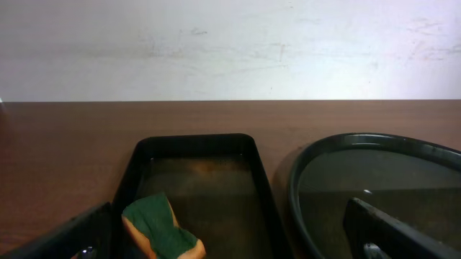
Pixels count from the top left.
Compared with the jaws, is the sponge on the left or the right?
left

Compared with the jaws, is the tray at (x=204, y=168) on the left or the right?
left

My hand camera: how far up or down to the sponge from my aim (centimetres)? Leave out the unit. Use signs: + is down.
+12.9

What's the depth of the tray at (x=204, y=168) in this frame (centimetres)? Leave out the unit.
37.8

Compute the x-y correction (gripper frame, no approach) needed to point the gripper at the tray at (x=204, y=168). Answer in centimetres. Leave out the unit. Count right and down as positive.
[-4.4, +15.0]

